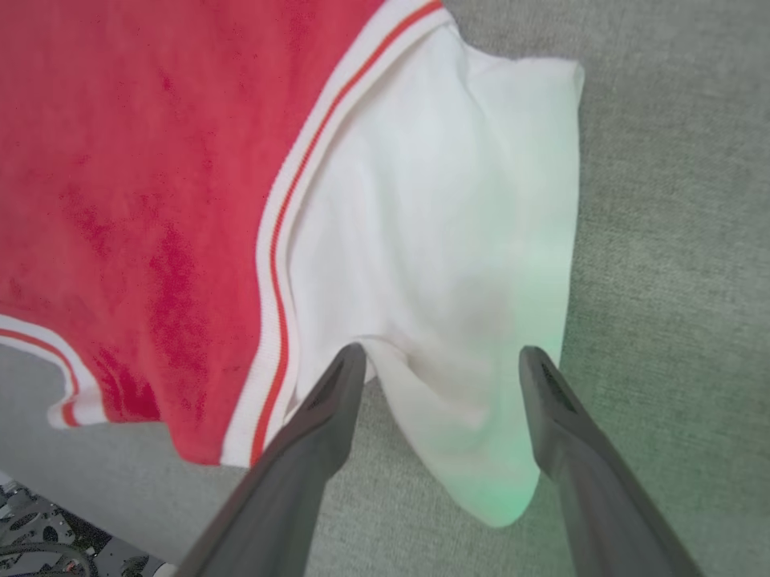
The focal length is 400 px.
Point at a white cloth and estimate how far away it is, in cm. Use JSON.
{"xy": [432, 241], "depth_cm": 13.3}
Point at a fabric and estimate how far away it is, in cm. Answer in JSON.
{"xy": [136, 259], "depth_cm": 16.8}
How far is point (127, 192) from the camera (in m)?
0.170
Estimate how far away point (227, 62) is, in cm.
15.3
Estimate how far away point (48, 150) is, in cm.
18.1
